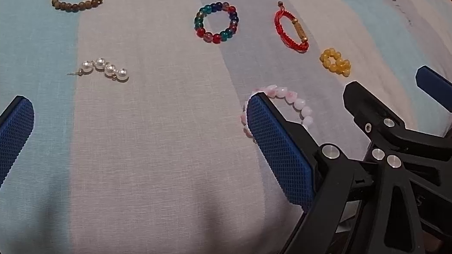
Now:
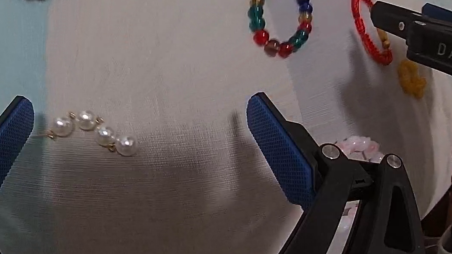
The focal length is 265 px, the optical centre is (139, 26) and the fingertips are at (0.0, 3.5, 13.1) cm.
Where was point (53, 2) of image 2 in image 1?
[81, 13]
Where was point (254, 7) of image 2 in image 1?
[197, 18]
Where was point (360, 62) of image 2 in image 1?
[279, 48]
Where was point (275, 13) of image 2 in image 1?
[212, 21]
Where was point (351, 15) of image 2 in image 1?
[273, 23]
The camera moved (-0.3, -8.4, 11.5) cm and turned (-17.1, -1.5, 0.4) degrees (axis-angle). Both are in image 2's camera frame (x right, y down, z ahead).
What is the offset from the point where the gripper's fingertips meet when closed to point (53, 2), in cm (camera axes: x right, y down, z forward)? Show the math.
Match in image 1: (81, 13)
Lens distortion: small
Corrected for the turn = (81, 13) rotated by (17.1, 1.5, -0.4) degrees = (85, -69)
Disparity in y = -69 - 2 = -71 px
Pixels from centre = -69 - 26 = -95 px
Depth = (focal length · move down - pixels from centre · move ahead) / disparity = (265 · (-8.4) - (-95) · 11.5) / (-71) = (-2226 - (-1092.5)) / (-71) = -1133.5 / (-71) = 16.0 cm
Right of the camera ≈ -5.5 cm
Down from the camera ≈ -1.5 cm
Offset = (right, down, depth) - fingertips = (-5.5, -1.5, 16.0) - (0.0, 3.5, 13.1) = (-5.5, -5.0, 2.9) cm
If I closed now, would that point be between the fingertips? no
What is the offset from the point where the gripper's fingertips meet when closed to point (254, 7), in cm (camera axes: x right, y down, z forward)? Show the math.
Match in image 1: (197, 18)
Lens distortion: small
Corrected for the turn = (197, 18) rotated by (17.1, 1.5, -0.4) degrees = (208, -65)
Disparity in y = -65 - 7 = -72 px
Pixels from centre = -65 - 26 = -91 px
Depth = (focal length · move down - pixels from centre · move ahead) / disparity = (265 · (-8.4) - (-91) · 11.5) / (-72) = (-2226 - (-1046.5)) / (-72) = -1179.5 / (-72) = 16.4 cm
Right of the camera ≈ 7.6 cm
Down from the camera ≈ -1.2 cm
Offset = (right, down, depth) - fingertips = (7.6, -1.2, 16.4) - (0.0, 3.5, 13.1) = (7.6, -4.7, 3.3) cm
If I closed now, would that point be between the fingertips? no
